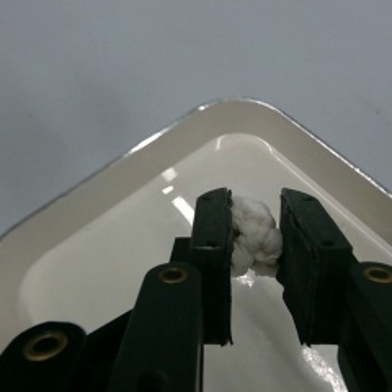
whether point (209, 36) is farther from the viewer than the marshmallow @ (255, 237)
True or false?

True

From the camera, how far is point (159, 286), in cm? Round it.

7 cm

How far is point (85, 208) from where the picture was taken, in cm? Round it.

16 cm

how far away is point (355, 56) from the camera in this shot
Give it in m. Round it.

0.20 m

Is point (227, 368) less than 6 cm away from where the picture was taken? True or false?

False

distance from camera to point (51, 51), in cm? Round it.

25 cm

